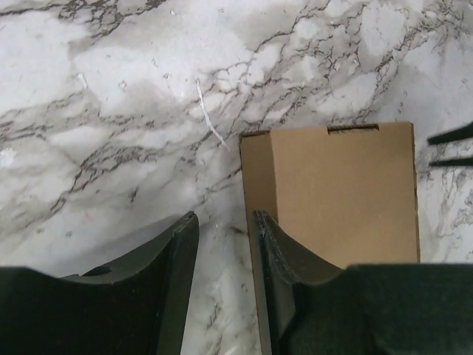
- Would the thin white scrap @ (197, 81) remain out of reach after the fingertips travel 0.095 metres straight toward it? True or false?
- false
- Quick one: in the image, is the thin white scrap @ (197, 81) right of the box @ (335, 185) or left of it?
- left
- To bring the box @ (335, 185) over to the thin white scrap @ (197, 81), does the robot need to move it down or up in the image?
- up
